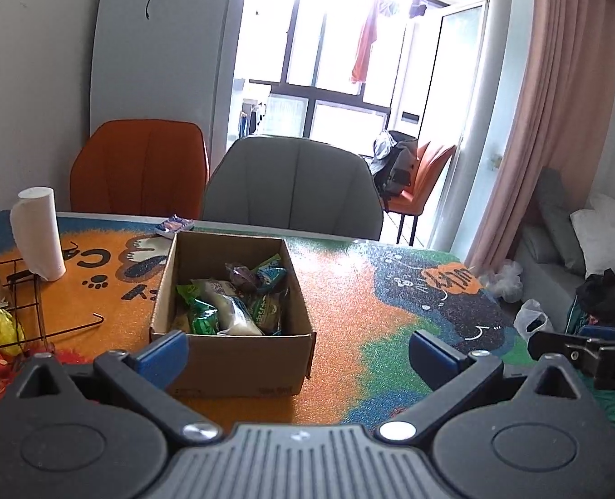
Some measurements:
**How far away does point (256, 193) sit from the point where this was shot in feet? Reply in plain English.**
2.8 feet.

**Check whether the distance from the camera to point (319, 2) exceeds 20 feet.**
No

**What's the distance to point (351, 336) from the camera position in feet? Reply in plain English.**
1.5 feet, roughly.

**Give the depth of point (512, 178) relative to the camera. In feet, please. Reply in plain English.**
Roughly 5.5 feet.

